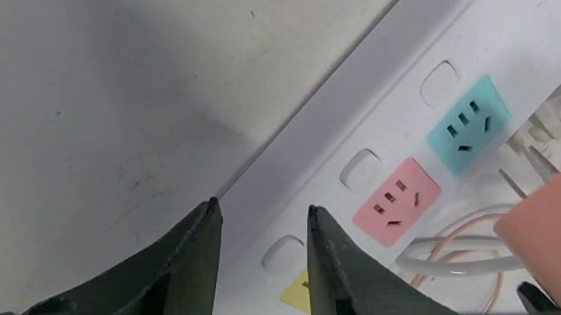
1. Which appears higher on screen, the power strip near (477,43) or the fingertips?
The power strip near (477,43).
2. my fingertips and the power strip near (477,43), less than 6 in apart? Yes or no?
Yes.
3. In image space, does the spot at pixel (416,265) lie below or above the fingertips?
Below.
